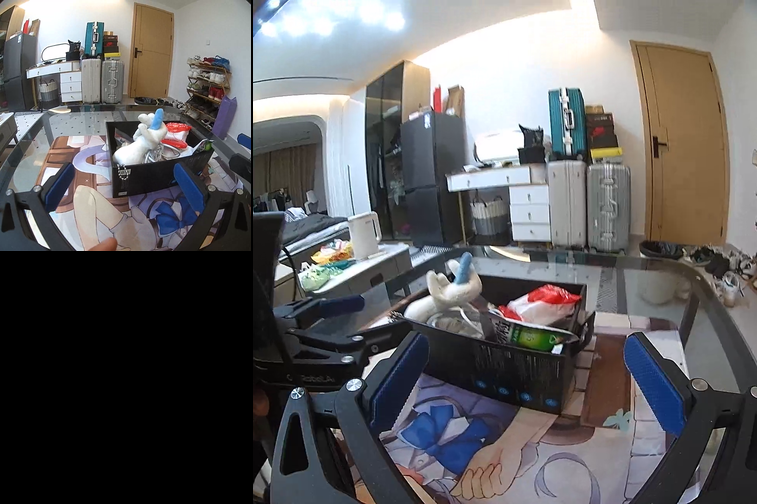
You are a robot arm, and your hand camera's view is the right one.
Q1. Taking depth into account, what's the distance between the green packet located at (537, 336) and the plush located at (446, 296), in centimeters?
A1. ~9.8 cm

Q2. How far is the point at (593, 166) to the point at (602, 189), in centimeters?
A2. Estimated: 19.1 cm.

Q3. Depth reading at the point at (654, 326), in centimeters?
A3. Depth: 26.2 cm.

Q4. Tell me the distance between the camera and the plush located at (446, 296). Report lengths in centimeters.
A4. 21.3 cm or so.

Q5. What's the range from the camera to the green packet located at (537, 336), in centimeters?
A5. It's about 15.4 cm away.

